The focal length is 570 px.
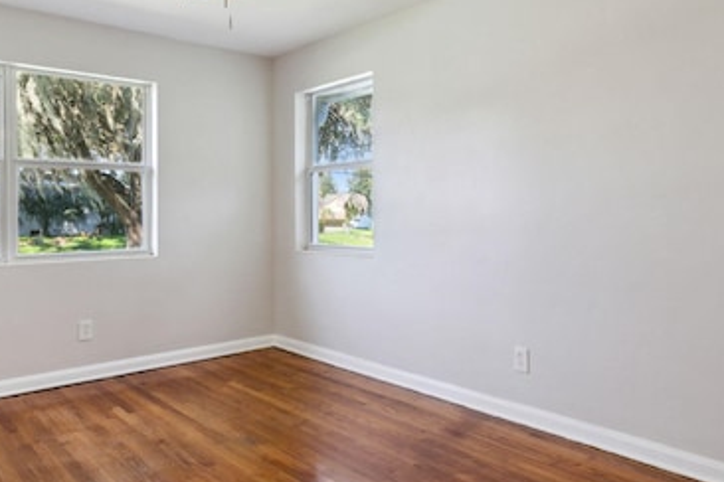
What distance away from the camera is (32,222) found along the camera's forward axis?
3.77 m

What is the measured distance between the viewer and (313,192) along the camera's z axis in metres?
4.67

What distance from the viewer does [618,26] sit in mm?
2688

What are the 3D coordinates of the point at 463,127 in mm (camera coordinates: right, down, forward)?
(603, -682, 3378)

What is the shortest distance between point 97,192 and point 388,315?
2.25m

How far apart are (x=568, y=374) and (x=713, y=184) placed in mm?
1140

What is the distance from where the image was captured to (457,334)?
3.47 metres

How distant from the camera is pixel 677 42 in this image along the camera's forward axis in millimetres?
2499

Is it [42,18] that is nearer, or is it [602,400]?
[602,400]

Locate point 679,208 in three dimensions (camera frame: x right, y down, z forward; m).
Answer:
(1.40, -0.15, 2.54)

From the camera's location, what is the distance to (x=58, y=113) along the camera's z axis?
3.85 m

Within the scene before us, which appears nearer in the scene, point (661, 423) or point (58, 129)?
point (661, 423)

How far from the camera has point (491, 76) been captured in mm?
3213

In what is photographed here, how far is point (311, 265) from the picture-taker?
14.9 ft

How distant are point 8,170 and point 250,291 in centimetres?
198

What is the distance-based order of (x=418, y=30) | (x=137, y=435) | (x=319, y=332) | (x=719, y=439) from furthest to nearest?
(x=319, y=332) → (x=418, y=30) → (x=137, y=435) → (x=719, y=439)

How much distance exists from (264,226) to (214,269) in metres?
0.58

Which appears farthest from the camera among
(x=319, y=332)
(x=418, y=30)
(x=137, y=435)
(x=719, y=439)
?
(x=319, y=332)

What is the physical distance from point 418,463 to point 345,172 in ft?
7.57

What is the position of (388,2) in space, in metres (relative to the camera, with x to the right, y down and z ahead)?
(0.17, -1.51, 3.53)

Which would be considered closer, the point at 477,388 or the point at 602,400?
the point at 602,400

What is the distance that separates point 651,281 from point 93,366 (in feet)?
11.5

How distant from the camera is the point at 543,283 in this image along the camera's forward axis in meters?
3.04
